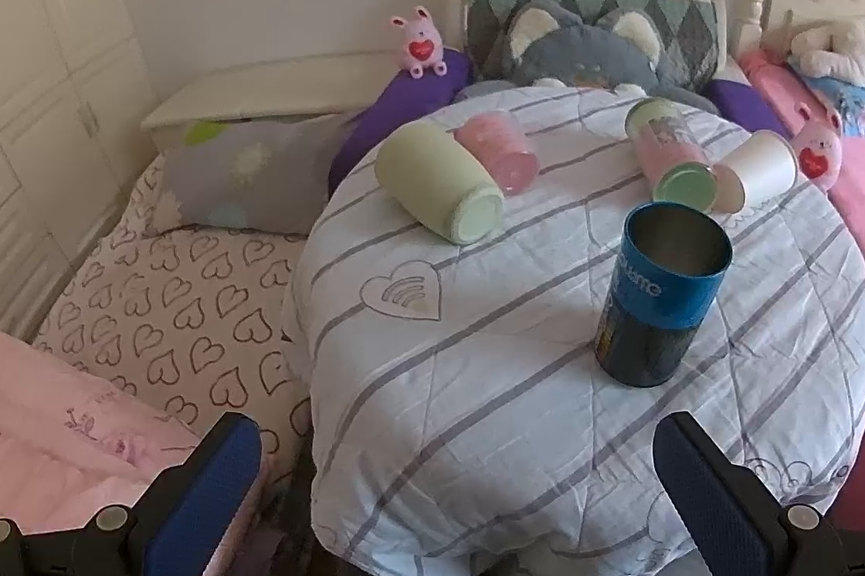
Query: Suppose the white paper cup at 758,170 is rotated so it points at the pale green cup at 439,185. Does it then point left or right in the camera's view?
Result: Left
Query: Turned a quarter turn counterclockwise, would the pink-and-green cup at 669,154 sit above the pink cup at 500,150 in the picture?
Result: Yes
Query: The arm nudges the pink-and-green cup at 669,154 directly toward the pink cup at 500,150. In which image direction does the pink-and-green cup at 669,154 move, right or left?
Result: Left
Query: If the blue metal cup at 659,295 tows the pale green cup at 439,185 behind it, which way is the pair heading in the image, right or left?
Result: Right
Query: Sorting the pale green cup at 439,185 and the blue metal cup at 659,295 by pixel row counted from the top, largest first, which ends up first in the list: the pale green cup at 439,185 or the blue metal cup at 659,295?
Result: The blue metal cup
